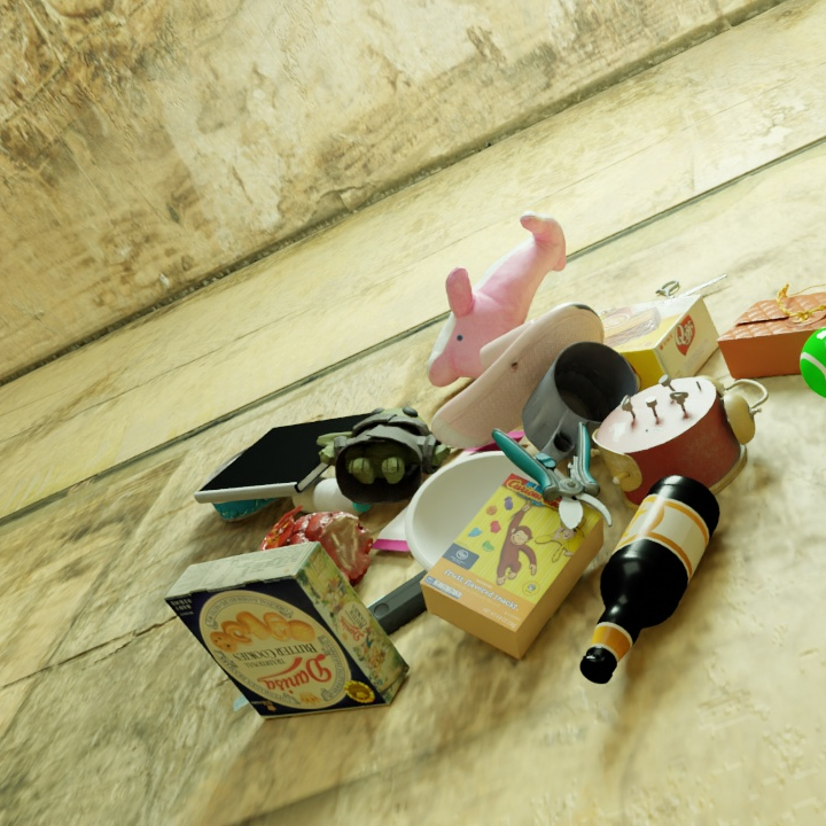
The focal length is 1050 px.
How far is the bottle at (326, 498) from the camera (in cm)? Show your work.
Endpoints: (292, 502), (369, 505)
Real size ≈ 8.6 cm
Size in the image = √((369 − 292)² + (505 − 502)²) = 77 px
Depth = focal length × real size / size in the image = 1050 × 8.6 / 77 = 117.3 cm
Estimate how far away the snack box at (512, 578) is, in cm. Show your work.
Endpoints: (588, 506), (487, 644)
Real size ≈ 13.6 cm
Size in the image = √((588 − 487)² + (644 − 506)²) = 171 px
Depth = focal length × real size / size in the image = 1050 × 13.6 / 171 = 83.5 cm
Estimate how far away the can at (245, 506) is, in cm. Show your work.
Endpoints: (221, 467), (259, 512)
Real size ≈ 7.6 cm
Size in the image = √((259 − 221)² + (512 − 467)²) = 59 px
Depth = focal length × real size / size in the image = 1050 × 7.6 / 59 = 135.3 cm
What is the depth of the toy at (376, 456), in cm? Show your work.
Endpoints: (342, 495), (446, 446)
Real size ≈ 12.5 cm
Size in the image = √((446 − 342)² + (495 − 446)²) = 115 px
Depth = focal length × real size / size in the image = 1050 × 12.5 / 115 = 114.1 cm
